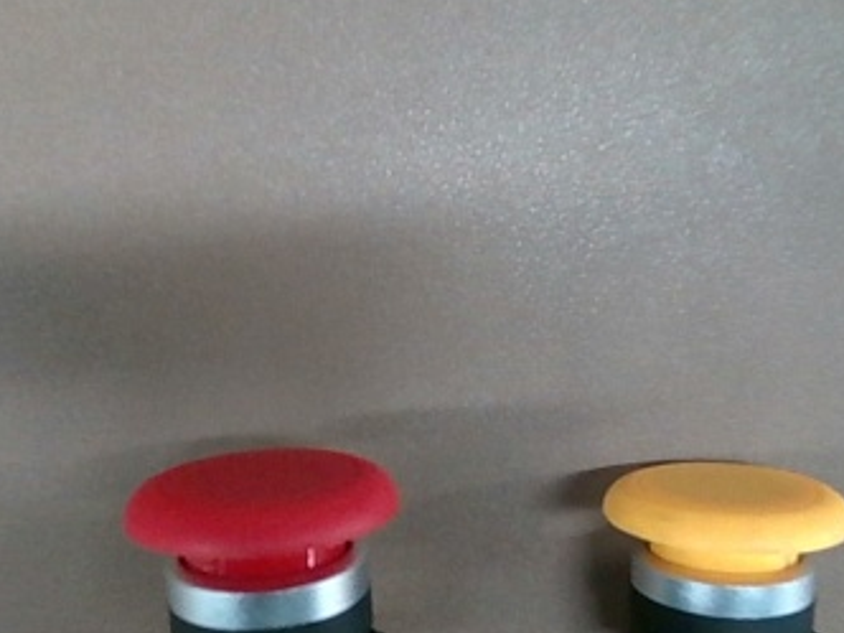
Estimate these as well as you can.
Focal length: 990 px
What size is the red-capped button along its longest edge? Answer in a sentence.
The estimate for the length of the red-capped button is 37 millimeters.

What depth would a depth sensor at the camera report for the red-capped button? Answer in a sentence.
The red-capped button is at a depth of 134 millimeters.

